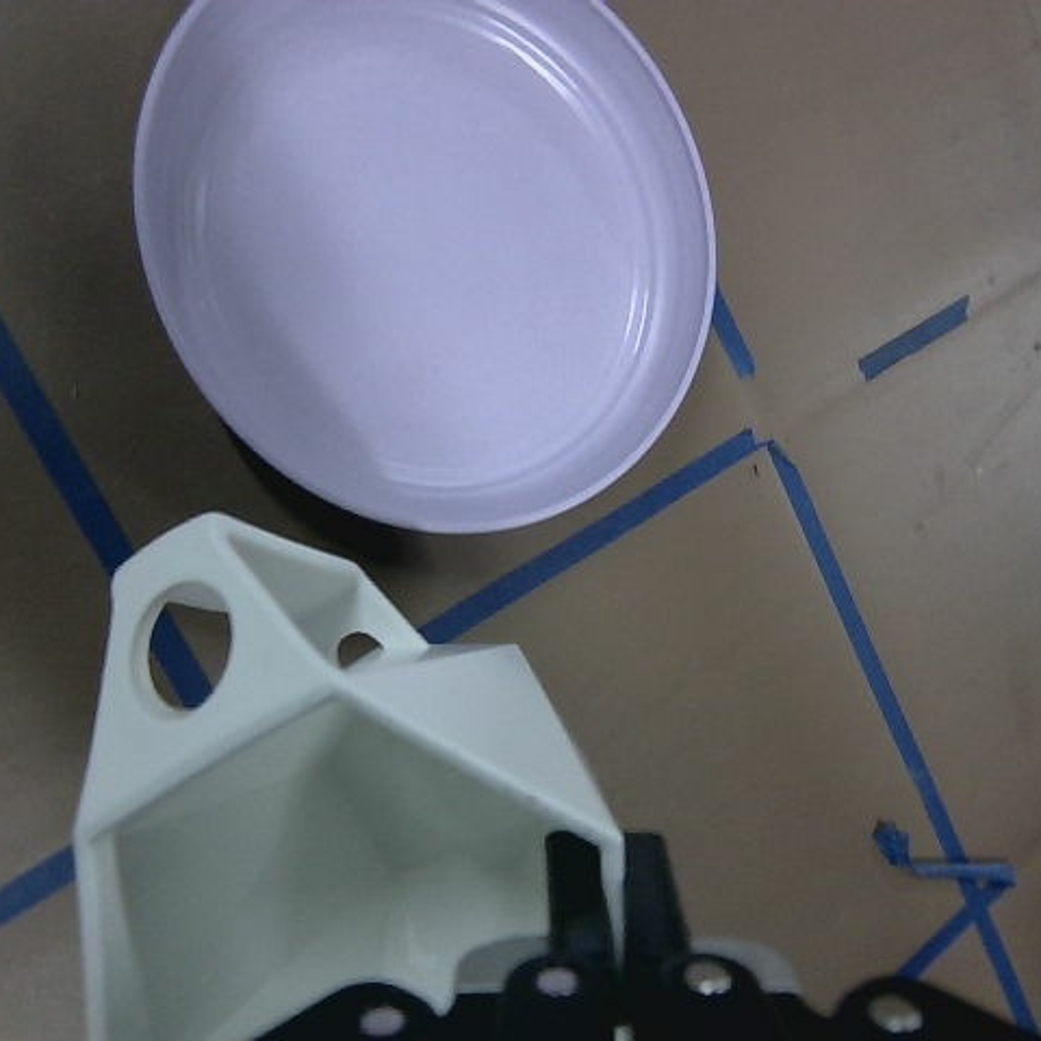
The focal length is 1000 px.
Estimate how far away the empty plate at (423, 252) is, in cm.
34.1
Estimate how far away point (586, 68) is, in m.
0.36
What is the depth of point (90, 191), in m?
0.30
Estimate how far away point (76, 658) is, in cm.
29.9
